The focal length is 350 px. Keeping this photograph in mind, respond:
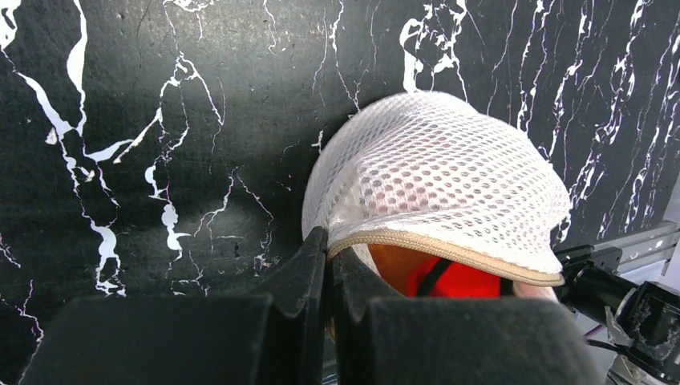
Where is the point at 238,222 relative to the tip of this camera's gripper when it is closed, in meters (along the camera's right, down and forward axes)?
(-0.057, -0.001, 0.068)

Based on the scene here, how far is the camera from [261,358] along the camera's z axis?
1.41 inches

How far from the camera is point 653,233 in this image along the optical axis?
0.537 metres

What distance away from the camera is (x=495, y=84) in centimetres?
28.5

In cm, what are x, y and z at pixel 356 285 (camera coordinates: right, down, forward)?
(0.6, 2.2, 8.6)

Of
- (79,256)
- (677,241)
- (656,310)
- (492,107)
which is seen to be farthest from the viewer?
(677,241)

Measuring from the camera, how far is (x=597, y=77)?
348 mm

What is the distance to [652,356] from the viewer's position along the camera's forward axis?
0.349m

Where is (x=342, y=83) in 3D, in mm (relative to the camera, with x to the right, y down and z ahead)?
(5, -72, 223)

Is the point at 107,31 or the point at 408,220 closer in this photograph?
the point at 408,220

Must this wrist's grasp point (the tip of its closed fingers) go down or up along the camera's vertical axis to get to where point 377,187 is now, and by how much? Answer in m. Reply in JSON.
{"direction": "up", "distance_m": 0.021}

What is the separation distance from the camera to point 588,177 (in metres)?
0.396

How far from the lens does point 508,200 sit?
0.131 meters

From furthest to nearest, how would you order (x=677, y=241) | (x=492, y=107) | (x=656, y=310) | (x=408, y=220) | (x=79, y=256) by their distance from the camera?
1. (x=677, y=241)
2. (x=656, y=310)
3. (x=492, y=107)
4. (x=79, y=256)
5. (x=408, y=220)

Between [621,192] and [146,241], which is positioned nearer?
[146,241]

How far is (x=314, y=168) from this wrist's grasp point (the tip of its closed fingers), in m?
0.068

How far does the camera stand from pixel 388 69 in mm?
235

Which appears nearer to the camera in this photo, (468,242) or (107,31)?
(468,242)

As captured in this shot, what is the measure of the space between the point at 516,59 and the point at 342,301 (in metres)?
0.294

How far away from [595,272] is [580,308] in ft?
0.161

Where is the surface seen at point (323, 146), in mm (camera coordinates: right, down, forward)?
(-7, -33, 229)

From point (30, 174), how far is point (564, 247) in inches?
19.76

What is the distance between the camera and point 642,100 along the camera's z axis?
0.402 meters

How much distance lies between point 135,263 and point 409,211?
0.162m

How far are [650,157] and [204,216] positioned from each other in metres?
0.561

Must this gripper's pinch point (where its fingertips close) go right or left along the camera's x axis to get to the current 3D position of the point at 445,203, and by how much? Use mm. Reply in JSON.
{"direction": "right", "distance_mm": 43}

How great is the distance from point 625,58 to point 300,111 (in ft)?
1.222
